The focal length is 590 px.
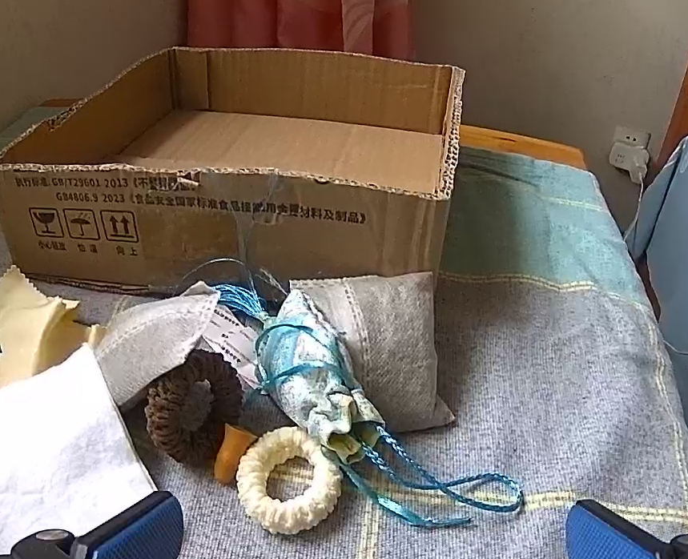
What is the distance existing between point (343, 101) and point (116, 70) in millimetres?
413

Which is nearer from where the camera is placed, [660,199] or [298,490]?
[298,490]

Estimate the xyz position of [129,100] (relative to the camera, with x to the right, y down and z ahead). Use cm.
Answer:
(-16.6, -14.3, 43.2)

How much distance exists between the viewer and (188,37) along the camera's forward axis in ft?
2.921

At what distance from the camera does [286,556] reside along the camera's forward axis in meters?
0.206

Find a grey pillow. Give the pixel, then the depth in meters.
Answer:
[389,343], 0.255 meters

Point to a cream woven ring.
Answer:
(289, 479)

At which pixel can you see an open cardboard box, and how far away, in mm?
(237,207), 279 mm

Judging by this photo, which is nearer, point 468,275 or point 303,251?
point 303,251

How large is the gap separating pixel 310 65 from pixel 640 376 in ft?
1.149

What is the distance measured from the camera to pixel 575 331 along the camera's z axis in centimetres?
30.8

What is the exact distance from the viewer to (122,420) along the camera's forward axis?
0.246m

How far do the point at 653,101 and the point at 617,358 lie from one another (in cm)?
114.4

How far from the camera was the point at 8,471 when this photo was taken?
207mm

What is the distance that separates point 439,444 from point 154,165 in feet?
0.955

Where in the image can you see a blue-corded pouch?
(309, 367)

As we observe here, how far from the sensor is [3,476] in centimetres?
20.5

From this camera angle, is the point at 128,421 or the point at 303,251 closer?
the point at 128,421

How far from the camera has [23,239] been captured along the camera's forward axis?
12.24 inches

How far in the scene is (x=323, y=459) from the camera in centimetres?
22.8

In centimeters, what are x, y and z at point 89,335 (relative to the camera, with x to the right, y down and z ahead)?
(-13.1, 2.6, 28.6)

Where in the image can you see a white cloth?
(37, 455)

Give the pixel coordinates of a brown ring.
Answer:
(193, 403)
